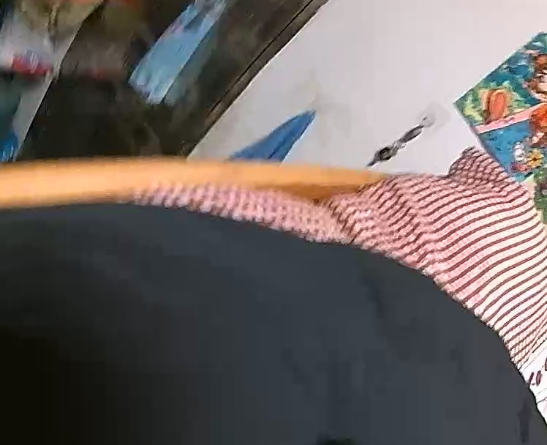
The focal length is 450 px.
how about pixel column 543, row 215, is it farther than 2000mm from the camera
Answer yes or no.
No
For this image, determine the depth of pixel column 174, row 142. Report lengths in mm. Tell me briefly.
The camera is 1419mm from pixel column 174, row 142.
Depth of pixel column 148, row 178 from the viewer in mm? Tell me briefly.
Around 184mm.
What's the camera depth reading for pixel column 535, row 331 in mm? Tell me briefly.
Around 373mm.
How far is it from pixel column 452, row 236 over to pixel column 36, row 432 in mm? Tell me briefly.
Somewhere around 360mm.
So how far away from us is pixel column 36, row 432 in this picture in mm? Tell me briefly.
64mm, roughly.
